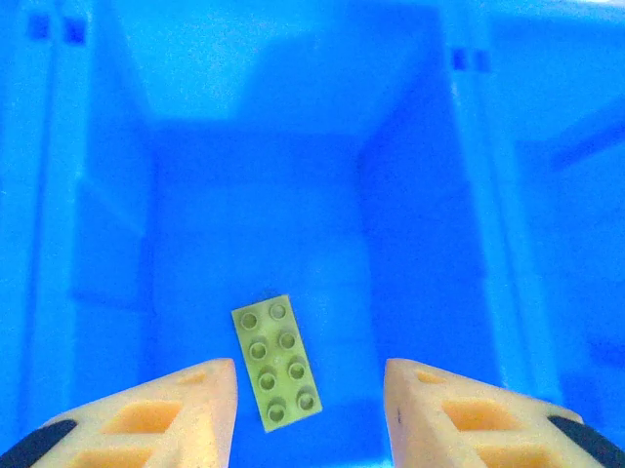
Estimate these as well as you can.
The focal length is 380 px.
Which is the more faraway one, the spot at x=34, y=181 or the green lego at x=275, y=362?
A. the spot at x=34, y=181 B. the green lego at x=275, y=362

B.

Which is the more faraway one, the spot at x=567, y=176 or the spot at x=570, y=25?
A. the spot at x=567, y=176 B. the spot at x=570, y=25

A.

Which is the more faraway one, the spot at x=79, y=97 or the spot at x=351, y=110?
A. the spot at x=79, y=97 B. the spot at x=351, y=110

B.

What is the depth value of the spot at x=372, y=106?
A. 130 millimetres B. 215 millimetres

B.

